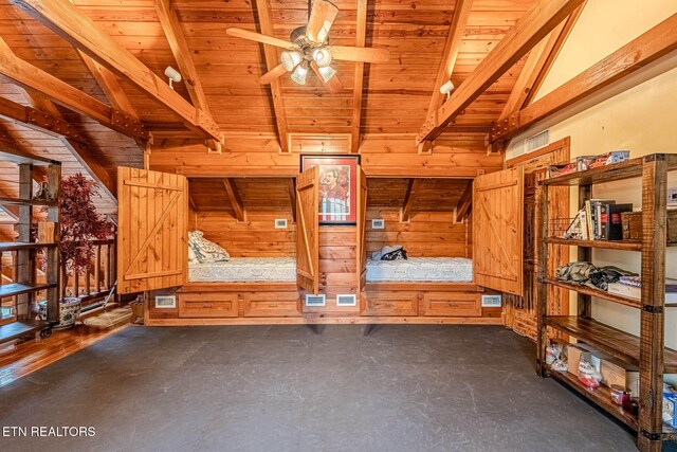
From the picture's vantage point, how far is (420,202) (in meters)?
4.70

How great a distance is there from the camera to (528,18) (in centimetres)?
175

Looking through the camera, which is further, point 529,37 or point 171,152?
point 171,152

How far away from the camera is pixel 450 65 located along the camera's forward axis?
9.70 feet

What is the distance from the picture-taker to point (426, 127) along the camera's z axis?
3.42 metres

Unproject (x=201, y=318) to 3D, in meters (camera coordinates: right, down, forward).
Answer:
(-1.85, 1.24, 3.81)

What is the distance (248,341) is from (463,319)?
2795 mm

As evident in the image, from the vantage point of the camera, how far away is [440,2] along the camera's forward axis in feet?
8.88

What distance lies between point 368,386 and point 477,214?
2.57m

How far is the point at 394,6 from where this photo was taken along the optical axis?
2.73 metres

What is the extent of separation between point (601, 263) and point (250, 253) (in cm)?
450

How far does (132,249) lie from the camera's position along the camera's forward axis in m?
3.28

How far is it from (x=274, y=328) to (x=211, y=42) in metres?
3.36

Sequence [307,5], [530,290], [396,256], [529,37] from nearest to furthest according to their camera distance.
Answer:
[529,37] < [307,5] < [530,290] < [396,256]

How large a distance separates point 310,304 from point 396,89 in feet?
9.60

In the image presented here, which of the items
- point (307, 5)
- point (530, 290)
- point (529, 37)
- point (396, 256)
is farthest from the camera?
point (396, 256)

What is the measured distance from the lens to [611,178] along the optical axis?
214cm

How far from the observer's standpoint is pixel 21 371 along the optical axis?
247 cm

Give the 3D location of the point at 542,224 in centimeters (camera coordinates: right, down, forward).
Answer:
(178, -1, 247)

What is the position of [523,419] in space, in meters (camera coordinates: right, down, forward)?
(1.24, 1.30, 1.90)

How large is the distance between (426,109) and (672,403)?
3302 millimetres

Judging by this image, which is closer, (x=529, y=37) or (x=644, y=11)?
(x=529, y=37)

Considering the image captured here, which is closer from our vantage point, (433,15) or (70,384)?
(70,384)
